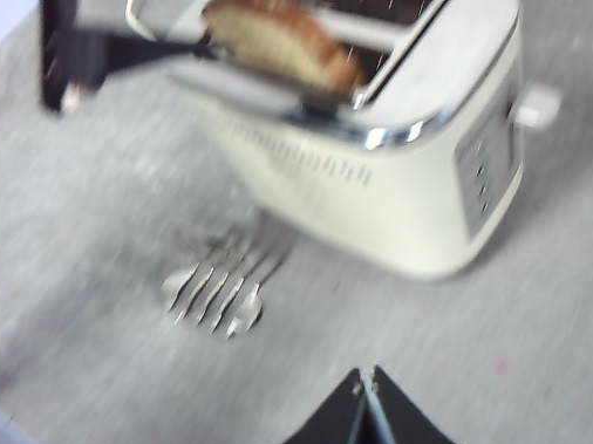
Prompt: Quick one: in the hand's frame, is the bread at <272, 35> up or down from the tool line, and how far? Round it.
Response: You'd move 9 centimetres up.

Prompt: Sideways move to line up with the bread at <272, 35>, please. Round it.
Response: Something like 6 centimetres to the left.

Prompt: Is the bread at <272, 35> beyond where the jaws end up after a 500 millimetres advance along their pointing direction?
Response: no

